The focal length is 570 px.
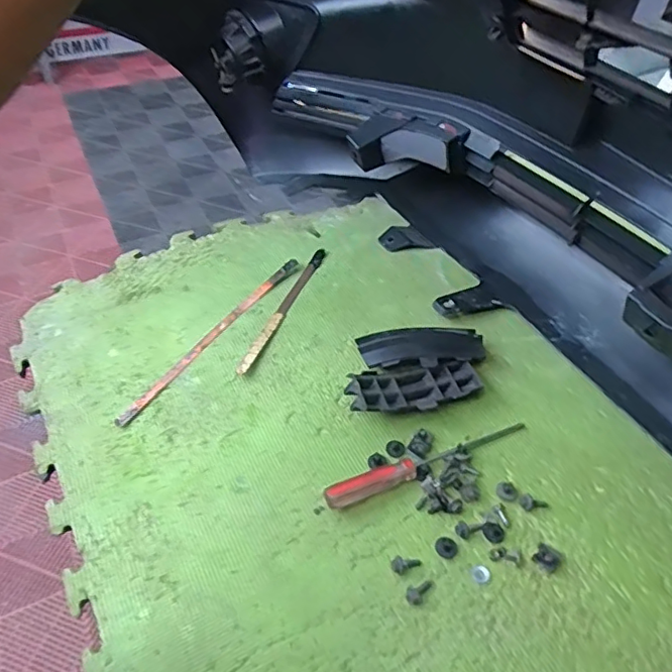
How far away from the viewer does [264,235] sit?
0.842 m

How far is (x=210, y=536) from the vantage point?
56.8 centimetres

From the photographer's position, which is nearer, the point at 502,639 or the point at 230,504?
the point at 502,639

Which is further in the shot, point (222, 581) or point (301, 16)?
point (301, 16)

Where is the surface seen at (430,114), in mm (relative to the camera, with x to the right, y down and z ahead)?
(128, -301, 781)

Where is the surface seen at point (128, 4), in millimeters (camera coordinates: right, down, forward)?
(-251, -400, 694)

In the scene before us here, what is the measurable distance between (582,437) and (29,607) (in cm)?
145.1

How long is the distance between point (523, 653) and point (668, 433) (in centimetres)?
30.0

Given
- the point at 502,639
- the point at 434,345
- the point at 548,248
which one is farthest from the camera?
the point at 548,248

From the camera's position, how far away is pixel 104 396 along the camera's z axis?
0.684m

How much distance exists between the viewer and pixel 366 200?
0.938 meters

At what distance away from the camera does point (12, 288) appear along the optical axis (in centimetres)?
221.0

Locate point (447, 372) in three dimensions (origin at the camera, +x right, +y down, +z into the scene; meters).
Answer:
(0.126, 0.041, 0.647)

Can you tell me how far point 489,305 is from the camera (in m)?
0.740

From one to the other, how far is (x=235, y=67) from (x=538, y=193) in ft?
1.657

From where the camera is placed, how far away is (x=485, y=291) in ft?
2.472

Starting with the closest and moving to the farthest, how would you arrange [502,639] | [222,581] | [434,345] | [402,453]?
[502,639]
[222,581]
[402,453]
[434,345]

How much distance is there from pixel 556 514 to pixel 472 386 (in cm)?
15.6

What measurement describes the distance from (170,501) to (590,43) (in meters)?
0.614

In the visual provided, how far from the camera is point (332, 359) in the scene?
0.685 metres

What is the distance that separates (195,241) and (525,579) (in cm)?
60.4

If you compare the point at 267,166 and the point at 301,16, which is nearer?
the point at 301,16

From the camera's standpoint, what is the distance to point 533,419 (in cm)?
63.4
